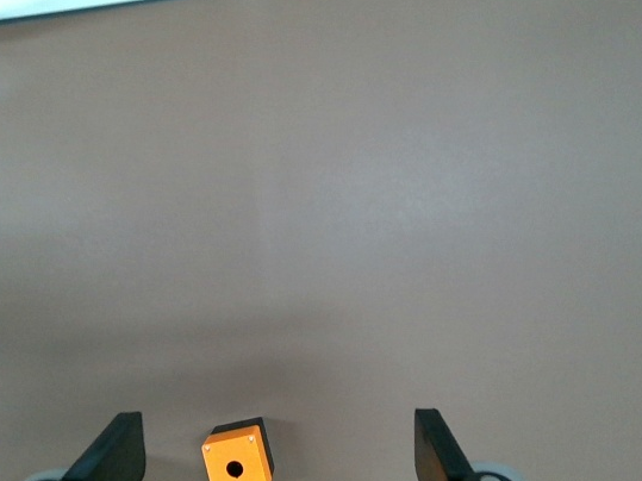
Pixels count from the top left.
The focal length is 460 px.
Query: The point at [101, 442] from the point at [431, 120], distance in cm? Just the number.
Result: 59.0
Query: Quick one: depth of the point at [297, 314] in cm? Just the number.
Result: 64.0
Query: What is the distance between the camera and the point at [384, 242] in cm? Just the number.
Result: 63.5
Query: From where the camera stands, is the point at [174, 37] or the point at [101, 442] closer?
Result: point at [101, 442]
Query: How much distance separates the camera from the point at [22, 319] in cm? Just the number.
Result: 65.6
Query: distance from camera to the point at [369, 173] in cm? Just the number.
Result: 63.5
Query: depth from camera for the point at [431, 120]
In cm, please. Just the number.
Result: 63.1
